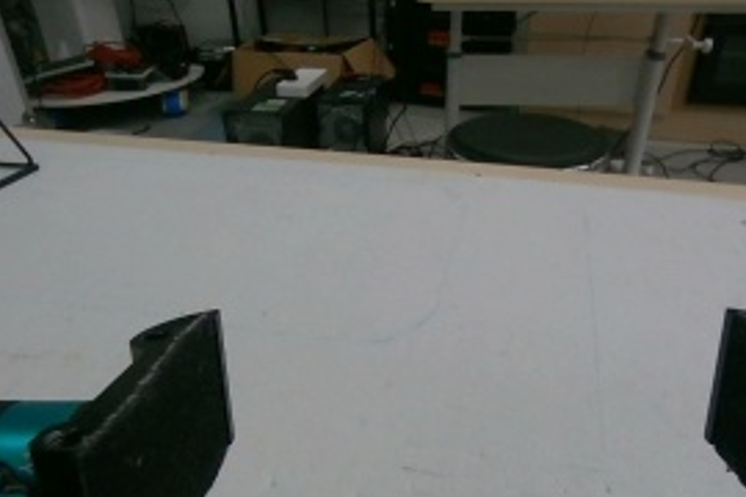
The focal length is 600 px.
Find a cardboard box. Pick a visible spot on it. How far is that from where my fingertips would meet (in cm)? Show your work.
Where the fingertips would meet: pixel (453, 364), depth ≈ 11.2 cm
Cardboard box: pixel (285, 51), depth ≈ 262.6 cm
Forward = object depth - fingertip depth = 262.6 - 11.2 = 251.4 cm
Right of the fingertips ≈ -53.4 cm
Down from the fingertips ≈ -119.4 cm
Total distance = sqrt(forward^2 + right^2 + down^2) = sqrt(251.4^2 + (-53.4)^2 + (-119.4)^2) = 283.4 cm
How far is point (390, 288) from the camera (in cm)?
29.6
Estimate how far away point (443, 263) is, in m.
0.32
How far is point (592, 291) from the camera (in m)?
0.29
